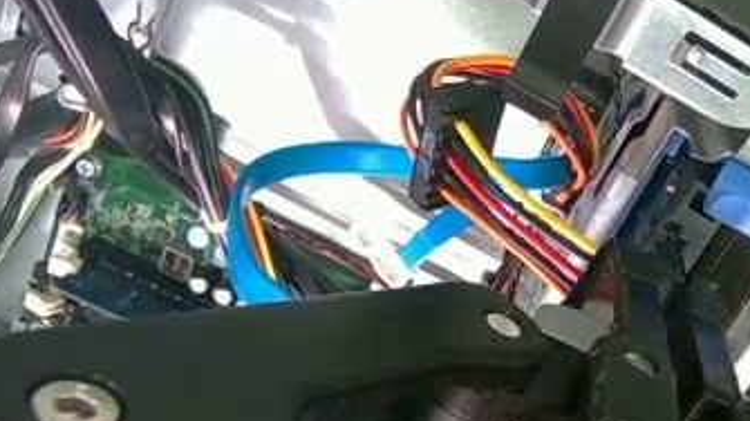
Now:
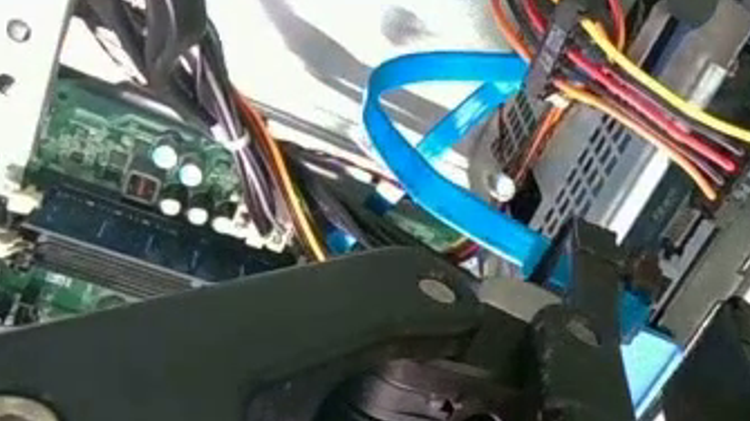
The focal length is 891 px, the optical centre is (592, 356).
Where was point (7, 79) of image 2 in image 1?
out of view
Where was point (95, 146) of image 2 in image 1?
[142, 221]
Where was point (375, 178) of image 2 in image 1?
[369, 275]
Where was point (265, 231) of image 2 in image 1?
hidden
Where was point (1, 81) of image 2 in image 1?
out of view
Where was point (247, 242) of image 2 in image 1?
hidden
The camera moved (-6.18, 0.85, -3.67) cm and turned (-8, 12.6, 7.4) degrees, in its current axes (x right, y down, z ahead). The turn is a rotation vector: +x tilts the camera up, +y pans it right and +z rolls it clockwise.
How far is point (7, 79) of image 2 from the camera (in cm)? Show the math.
Match in image 1: out of view, so can't triangulate
Estimated depth ≈ 14.9 cm
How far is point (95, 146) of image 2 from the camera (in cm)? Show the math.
Match in image 1: (142, 221)
Lens distortion: small
Corrected for the turn = (142, 221) rotated by (8, -12.6, -7.4) degrees = (-185, 143)
Shift in x = -185 - 95 = -280 px
Pixels from centre = -185 - 592 = -777 px
Depth = (focal length * move right - pixels from centre * move ahead) / shift = (891 * (-6.18) - (-777) * (-3.67)) / (-280) = (-5506.38 - 2851.59) / (-280) = -8357.97 / (-280) = 29.8 cm
